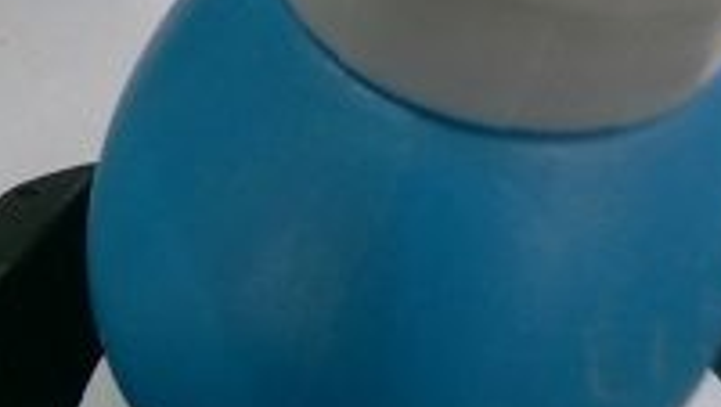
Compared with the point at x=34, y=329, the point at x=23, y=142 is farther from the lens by 17 cm.
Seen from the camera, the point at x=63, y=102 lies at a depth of 26 cm.
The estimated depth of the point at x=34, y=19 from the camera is 27 cm.
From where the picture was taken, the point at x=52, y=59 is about 27 cm away.
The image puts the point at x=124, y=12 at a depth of 28 cm.
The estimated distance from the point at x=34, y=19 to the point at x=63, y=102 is 4 cm.
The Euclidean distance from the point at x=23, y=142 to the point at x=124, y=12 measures 6 cm.
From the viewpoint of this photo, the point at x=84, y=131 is 25 cm away.
